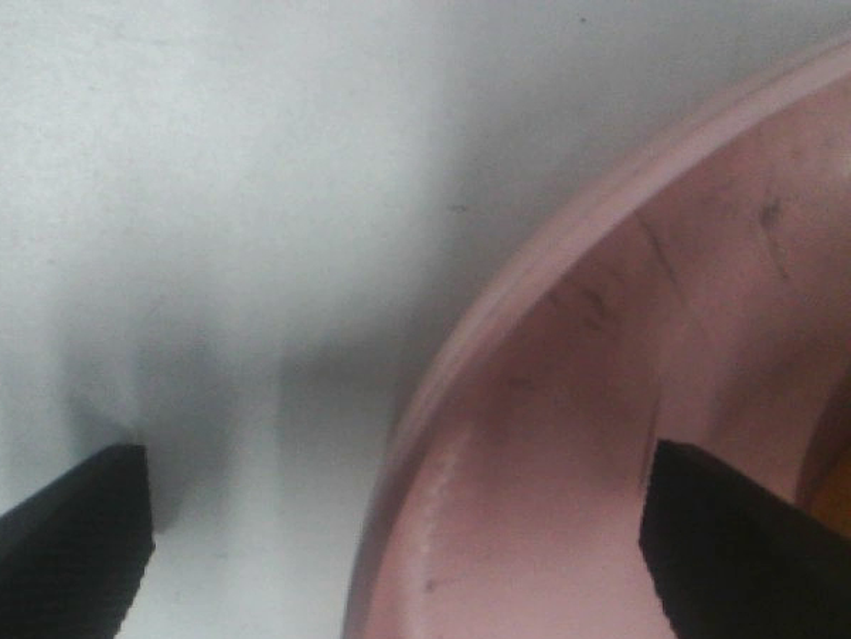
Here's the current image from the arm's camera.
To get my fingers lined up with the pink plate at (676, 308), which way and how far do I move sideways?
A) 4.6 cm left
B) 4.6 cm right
B)
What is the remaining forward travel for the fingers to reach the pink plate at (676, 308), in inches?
0.3 in.
